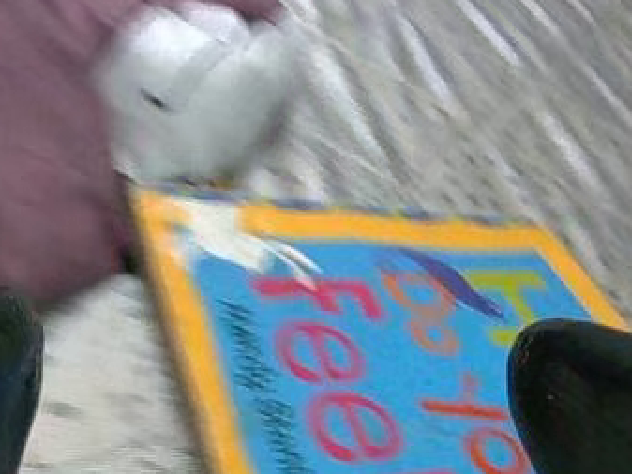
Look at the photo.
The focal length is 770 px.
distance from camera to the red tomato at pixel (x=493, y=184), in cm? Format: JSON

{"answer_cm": null}

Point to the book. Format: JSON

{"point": [381, 446]}

